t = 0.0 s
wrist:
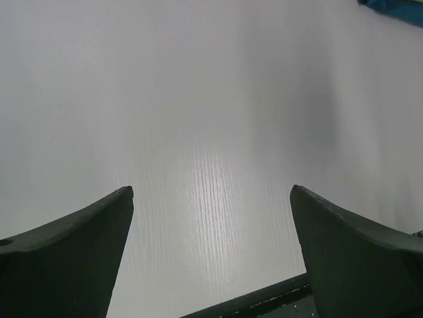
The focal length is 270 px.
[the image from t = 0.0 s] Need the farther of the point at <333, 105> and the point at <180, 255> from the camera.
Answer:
The point at <333, 105>
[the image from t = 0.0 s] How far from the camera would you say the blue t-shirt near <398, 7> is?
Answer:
18.5 inches
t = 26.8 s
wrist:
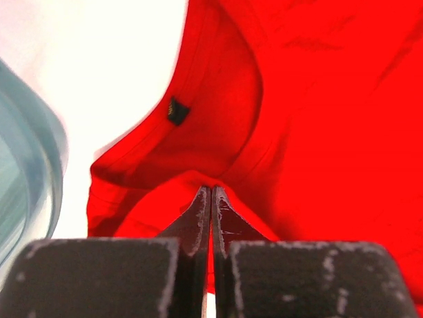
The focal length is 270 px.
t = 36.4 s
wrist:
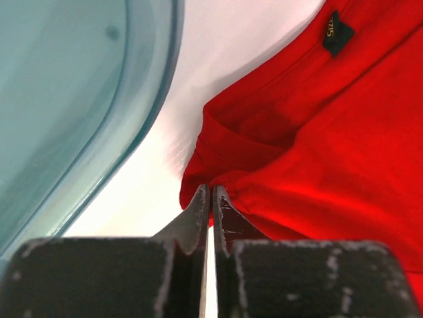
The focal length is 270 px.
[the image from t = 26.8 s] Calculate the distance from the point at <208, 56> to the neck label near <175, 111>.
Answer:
1.9 inches
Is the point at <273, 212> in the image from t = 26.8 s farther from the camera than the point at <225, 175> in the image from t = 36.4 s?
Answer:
Yep
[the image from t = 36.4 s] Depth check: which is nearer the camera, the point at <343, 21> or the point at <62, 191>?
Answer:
The point at <343, 21>
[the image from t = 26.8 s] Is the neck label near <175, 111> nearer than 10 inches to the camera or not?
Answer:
Yep
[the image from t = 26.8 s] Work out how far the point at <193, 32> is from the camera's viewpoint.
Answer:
7.7 inches
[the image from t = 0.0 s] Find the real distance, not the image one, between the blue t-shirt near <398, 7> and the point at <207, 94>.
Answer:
16.0 inches
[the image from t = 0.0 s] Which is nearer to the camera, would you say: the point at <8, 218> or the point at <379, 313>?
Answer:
The point at <379, 313>
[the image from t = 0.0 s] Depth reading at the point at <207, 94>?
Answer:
13.6 inches
